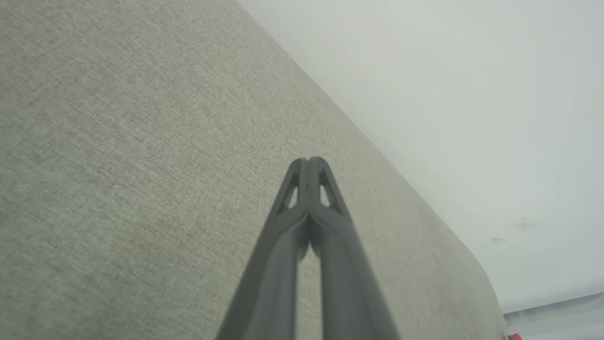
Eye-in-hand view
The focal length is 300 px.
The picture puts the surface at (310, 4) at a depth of 53 cm.
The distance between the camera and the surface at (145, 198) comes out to 18 cm.
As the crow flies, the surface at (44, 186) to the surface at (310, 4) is 51 cm.
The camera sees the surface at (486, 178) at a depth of 74 cm.
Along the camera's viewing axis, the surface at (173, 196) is 19 cm out.
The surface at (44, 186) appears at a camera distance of 15 cm.
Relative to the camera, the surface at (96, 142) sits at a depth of 17 cm.
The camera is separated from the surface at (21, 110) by 15 cm.
